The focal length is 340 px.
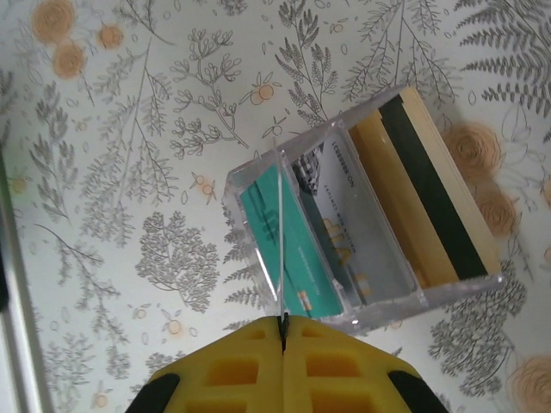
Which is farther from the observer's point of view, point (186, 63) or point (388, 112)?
point (186, 63)

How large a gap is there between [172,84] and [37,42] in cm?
12.6

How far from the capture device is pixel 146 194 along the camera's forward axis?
0.240 m

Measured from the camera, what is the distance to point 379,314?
16.5cm

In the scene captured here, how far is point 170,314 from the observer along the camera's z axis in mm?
227

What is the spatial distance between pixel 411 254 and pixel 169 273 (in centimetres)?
15.7

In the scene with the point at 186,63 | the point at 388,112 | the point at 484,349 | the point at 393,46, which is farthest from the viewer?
the point at 186,63

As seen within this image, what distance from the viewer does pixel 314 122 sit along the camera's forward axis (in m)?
0.228

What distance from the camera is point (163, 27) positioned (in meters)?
0.254

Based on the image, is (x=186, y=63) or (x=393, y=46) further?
(x=186, y=63)

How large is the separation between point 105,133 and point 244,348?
0.758ft

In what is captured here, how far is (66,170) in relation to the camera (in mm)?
251

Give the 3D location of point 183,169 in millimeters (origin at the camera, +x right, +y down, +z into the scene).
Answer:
(-67, -26, 238)

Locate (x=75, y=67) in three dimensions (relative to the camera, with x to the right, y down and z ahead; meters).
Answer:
(-0.159, -0.109, 0.261)

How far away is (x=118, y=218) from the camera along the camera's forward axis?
241 mm

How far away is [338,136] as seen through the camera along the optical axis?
166mm

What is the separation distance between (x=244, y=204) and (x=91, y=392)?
16.8cm
